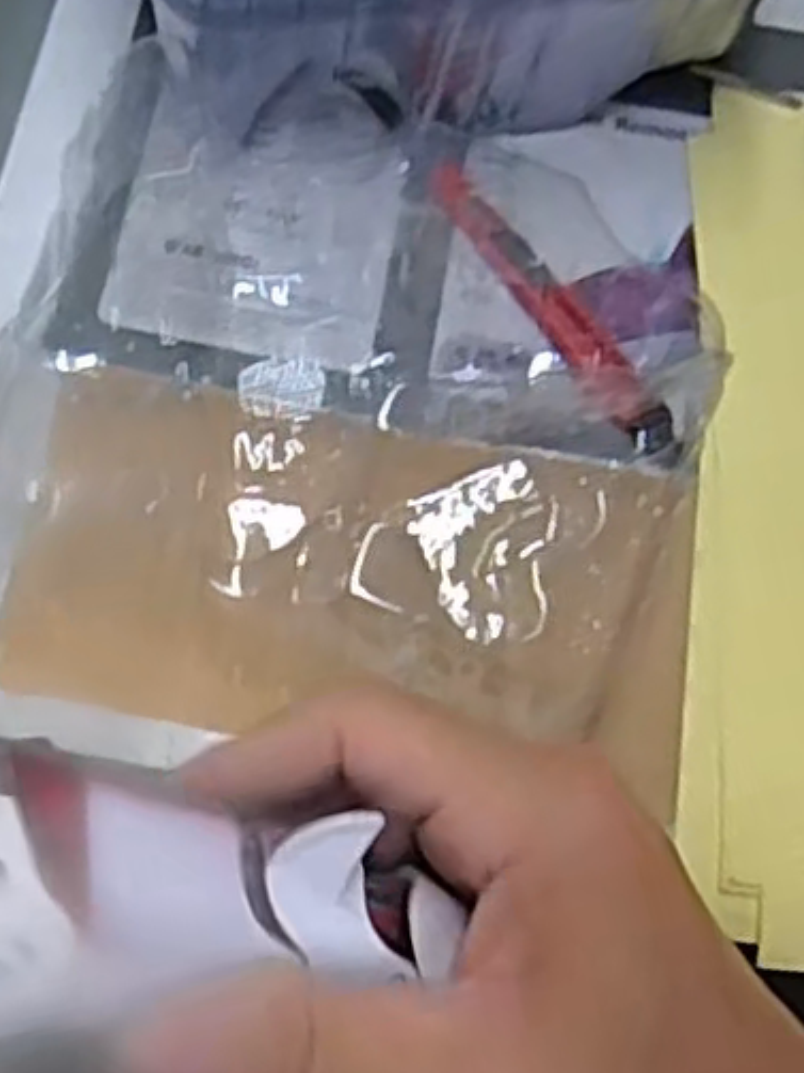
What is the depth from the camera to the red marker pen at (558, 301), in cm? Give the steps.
Edge pixels: (437, 165), (671, 452)
Actual size parallel to the image plane ≈ 12.2 cm
Size in pixels = √((671 - 437)² + (452 - 165)²) = 370 px
Focal length ≈ 1330 px
Depth = focal length · actual size / size in pixels = 1330 · 12.2 / 370 = 43.9 cm
